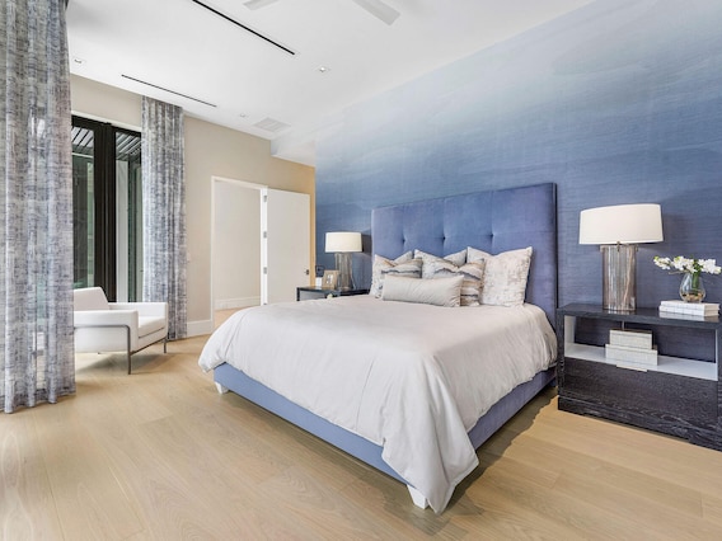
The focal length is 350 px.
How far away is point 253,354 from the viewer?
228cm

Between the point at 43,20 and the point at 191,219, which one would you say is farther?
the point at 191,219

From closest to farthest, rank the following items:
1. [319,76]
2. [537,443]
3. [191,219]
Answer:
[537,443] → [319,76] → [191,219]

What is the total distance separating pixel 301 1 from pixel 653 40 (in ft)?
8.35

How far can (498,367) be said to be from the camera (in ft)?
6.38

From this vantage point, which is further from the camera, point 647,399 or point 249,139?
point 249,139

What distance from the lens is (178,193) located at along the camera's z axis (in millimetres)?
4540

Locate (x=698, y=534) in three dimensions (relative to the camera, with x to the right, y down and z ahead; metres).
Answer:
(1.29, 1.01, 1.38)

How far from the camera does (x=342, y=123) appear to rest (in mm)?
4691

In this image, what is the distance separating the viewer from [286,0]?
2625 millimetres

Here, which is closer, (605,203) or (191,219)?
(605,203)

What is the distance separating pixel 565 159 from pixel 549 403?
6.34 ft

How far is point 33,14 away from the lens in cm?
253

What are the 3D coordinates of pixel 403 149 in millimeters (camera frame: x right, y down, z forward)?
(479, -1382, 4019)

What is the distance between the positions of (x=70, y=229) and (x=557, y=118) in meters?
4.01

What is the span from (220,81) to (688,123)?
415cm

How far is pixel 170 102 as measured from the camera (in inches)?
172

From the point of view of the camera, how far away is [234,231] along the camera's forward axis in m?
7.28

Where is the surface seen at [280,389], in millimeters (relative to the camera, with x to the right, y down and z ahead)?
(-480, 703, 2064)

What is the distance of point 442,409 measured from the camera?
4.84ft

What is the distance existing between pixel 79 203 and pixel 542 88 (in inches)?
194

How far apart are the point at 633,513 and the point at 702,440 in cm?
97

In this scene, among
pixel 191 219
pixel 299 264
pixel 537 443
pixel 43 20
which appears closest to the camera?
pixel 537 443
